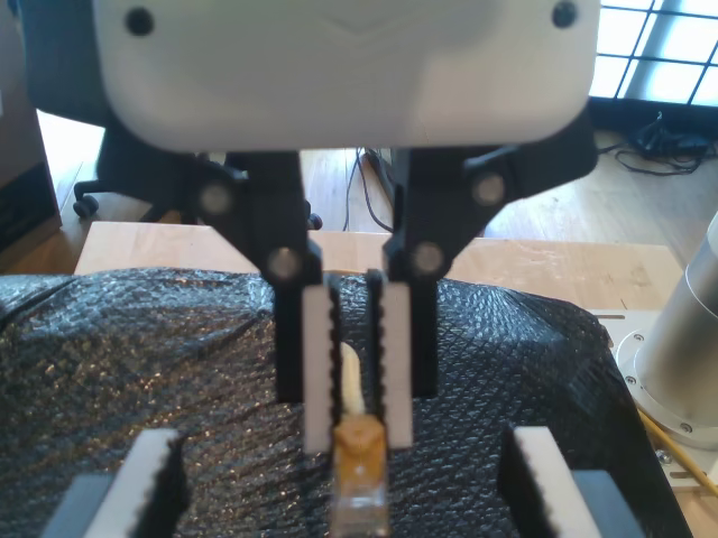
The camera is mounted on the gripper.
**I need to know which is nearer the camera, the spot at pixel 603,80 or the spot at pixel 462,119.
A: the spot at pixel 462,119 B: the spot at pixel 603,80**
A

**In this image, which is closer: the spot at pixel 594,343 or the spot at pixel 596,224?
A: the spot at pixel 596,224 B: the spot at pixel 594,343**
B

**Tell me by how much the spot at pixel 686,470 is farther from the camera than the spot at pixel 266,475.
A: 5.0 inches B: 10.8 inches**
A

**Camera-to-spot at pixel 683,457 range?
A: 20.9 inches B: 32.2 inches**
A

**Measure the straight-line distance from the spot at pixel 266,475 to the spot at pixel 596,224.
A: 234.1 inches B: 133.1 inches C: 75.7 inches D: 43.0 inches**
C

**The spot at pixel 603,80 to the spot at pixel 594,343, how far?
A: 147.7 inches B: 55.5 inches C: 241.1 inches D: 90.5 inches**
D

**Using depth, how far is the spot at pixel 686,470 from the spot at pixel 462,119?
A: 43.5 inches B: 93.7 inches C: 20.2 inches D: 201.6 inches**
C

